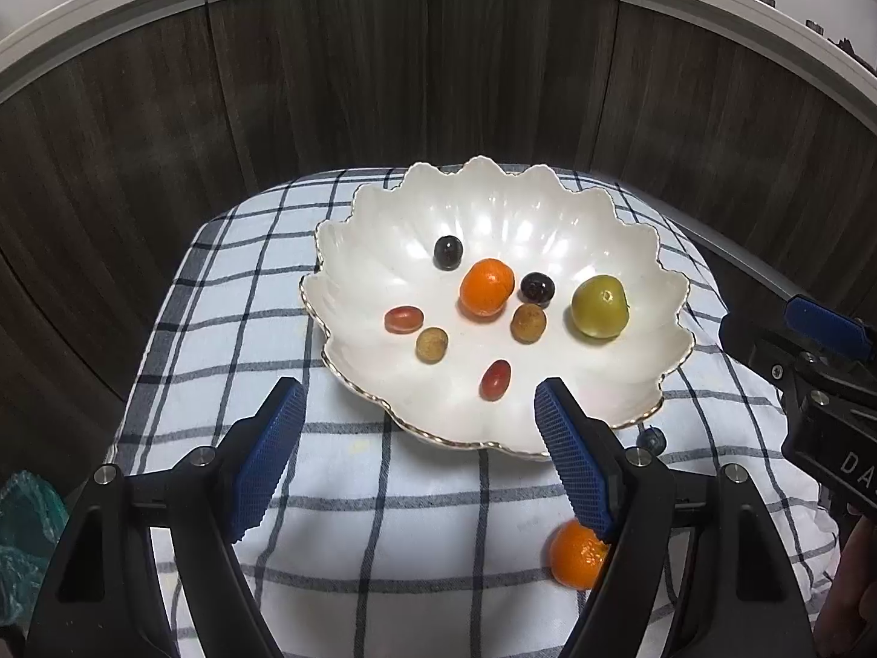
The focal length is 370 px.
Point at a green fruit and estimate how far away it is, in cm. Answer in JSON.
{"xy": [600, 308], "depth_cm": 24.7}
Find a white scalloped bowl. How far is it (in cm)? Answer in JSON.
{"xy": [526, 221], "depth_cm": 34.6}
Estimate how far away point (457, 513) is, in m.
0.191
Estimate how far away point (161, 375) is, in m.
0.245
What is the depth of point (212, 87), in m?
0.411
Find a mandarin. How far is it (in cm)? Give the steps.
Pixel: (489, 281)
Endpoints: (470, 312), (503, 263)
Apparent span = √((503 − 470)² + (312 − 263)²) = 59 px
Real span ≈ 4.4 cm
Depth = focal length × real span ÷ apparent span = 370 × 4.4 ÷ 59 = 27.6 cm
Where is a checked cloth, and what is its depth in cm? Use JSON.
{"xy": [392, 546], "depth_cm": 17.5}
